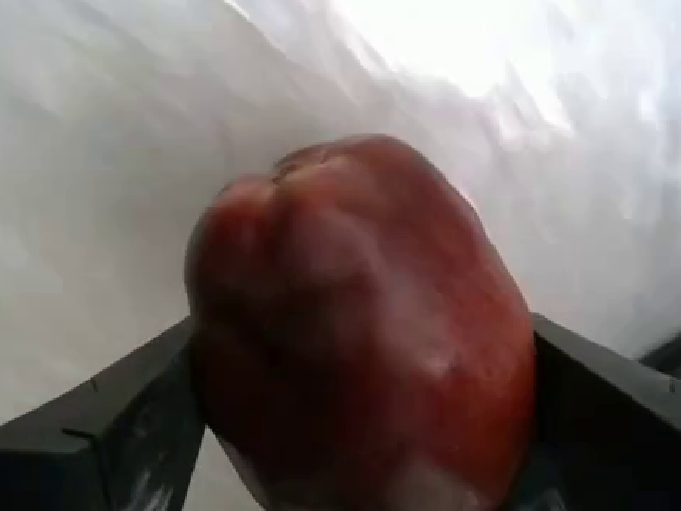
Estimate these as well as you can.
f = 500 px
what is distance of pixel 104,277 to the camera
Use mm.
130 mm or so.

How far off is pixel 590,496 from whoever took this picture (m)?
0.082 m, roughly.

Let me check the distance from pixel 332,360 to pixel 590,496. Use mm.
Around 47 mm.

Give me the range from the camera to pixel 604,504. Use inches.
Approximately 3.1 in.

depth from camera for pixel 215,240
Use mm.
The depth is 83 mm.

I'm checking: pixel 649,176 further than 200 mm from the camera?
Nope.

